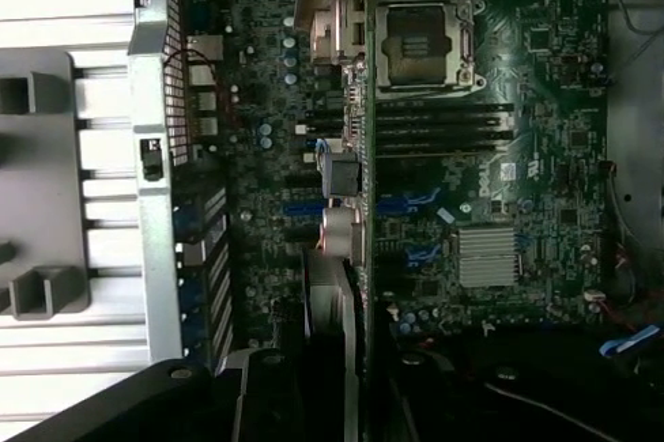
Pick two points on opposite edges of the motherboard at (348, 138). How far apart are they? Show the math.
Physical size ≈ 29.4 cm
Opposite edges: (209, 147), (606, 122)
Size in pixels = √((606 - 209)² + (147 - 122)²) = 398 px
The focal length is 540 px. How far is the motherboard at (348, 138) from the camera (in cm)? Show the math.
Distance = focal length · physical size / size in pixels = 540 · 29.4 / 398 = 39.9 cm
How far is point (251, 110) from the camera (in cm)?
39.6
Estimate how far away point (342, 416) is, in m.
0.118
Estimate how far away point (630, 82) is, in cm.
40.0
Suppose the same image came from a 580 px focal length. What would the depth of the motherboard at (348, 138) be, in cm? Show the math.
Distance = focal length · physical size / size in pixels = 580 · 29.4 / 398 = 42.8 cm
